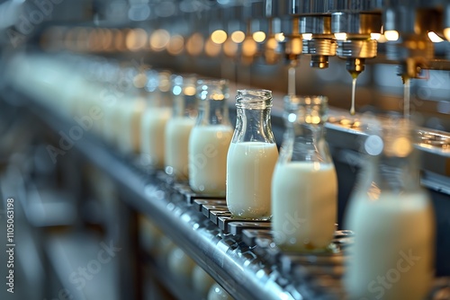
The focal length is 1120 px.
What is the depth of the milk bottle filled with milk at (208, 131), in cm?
138.5
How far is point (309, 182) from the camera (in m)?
1.095
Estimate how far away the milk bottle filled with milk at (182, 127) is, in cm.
154.5
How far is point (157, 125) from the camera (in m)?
1.713
